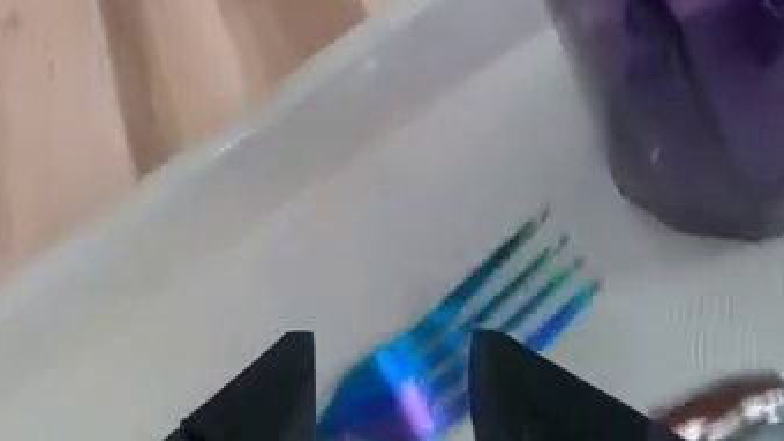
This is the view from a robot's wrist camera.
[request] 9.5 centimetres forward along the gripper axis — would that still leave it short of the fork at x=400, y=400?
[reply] Nope
